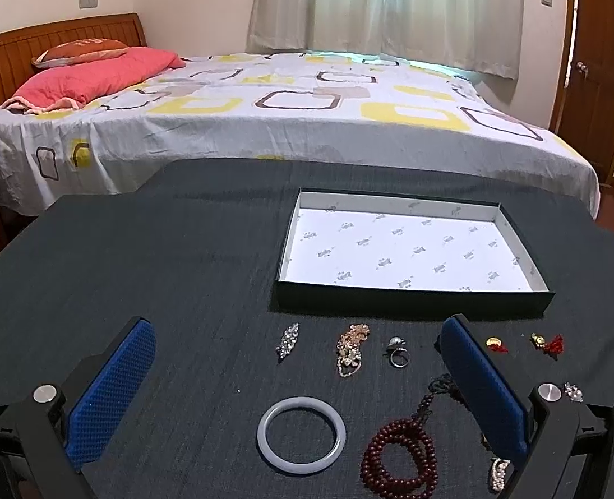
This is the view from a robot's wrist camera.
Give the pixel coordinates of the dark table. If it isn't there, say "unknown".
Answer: column 129, row 265
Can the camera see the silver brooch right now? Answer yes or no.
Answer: yes
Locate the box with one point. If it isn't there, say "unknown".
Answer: column 410, row 300
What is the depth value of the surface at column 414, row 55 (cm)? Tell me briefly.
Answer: Somewhere near 169.6 centimeters.
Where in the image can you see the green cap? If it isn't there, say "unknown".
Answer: unknown
